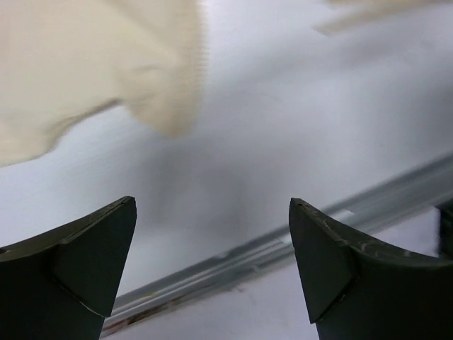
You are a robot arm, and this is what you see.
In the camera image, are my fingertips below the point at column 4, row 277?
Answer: no
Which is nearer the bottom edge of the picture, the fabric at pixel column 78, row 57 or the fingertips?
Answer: the fingertips
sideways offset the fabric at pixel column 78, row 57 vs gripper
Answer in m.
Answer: 0.085m left
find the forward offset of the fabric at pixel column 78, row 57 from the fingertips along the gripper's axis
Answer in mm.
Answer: 83mm
